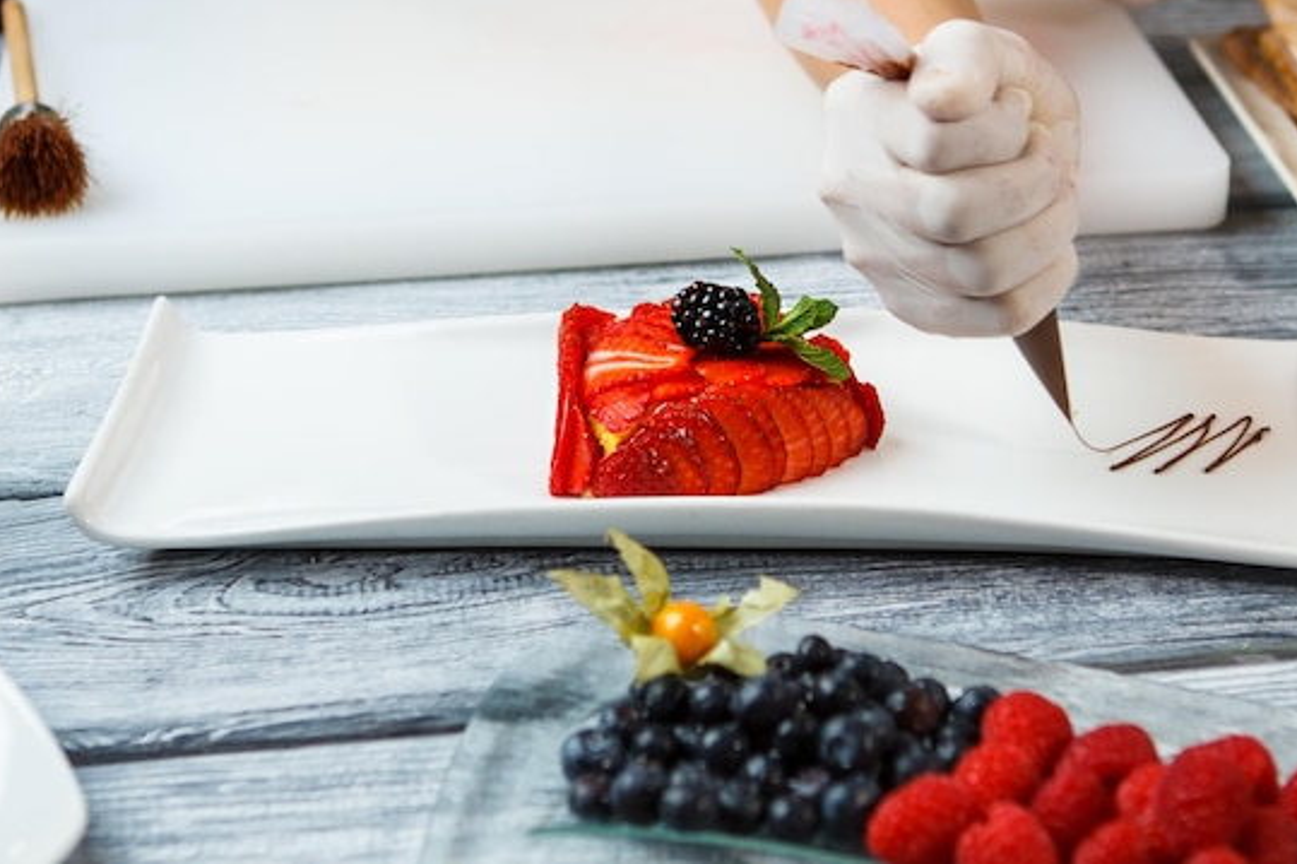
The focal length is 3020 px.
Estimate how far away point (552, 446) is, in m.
1.005
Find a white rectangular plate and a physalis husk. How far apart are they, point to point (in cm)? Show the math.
White rectangular plate: pixel (915, 492), depth ≈ 98.1 cm
Physalis husk: pixel (672, 617), depth ≈ 84.8 cm
Offset in the image plane ≈ 8.2 cm
Depth offset = 98.1 − 84.8 = 13.3 cm
Straight-line distance = √(offset in the image plane² + depth offset²) = √(8.2² + 13.3²) = 15.6 cm
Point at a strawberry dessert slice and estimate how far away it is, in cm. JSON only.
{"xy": [703, 395], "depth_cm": 98.2}
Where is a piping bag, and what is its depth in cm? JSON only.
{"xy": [896, 58], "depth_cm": 91.7}
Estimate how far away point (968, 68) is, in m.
0.923
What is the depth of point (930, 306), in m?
0.995
